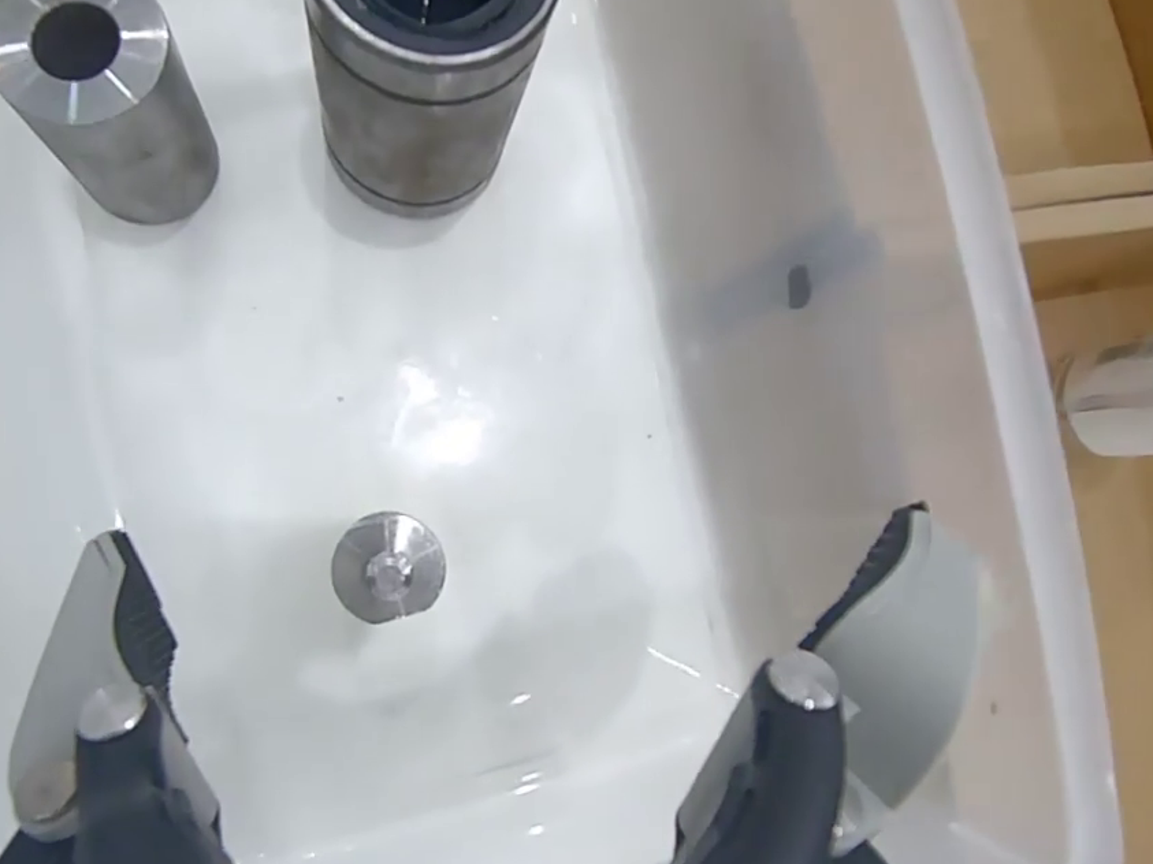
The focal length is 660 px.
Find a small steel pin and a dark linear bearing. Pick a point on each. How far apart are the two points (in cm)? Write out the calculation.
Small steel pin: pixel (391, 566), depth ≈ 14.1 cm
Dark linear bearing: pixel (427, 60), depth ≈ 12.1 cm
Difference across the image ≈ 9.8 cm
Depth difference = 14.1 - 12.1 = 2.0 cm
Total distance = sqrt(difference across the image^2 + depth difference^2) = sqrt(9.8^2 + 2.0^2) = 10.0 cm
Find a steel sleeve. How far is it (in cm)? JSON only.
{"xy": [101, 107], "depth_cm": 13.2}
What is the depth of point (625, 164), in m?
0.20
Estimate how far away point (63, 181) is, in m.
0.18
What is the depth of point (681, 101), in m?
0.17
